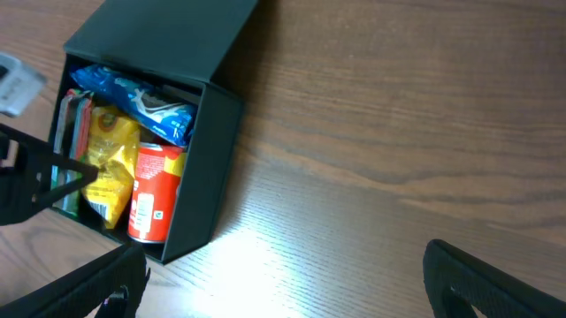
- Measured directly from the gripper's fingertips, is the blue foil snack packet at pixel <157, 109> more than 100 mm away? (yes/no)
- Yes.
- Would the yellow snack packet at pixel <115, 129> be too far for the gripper if its fingertips can move just 200 mm? (yes/no)
- Yes.
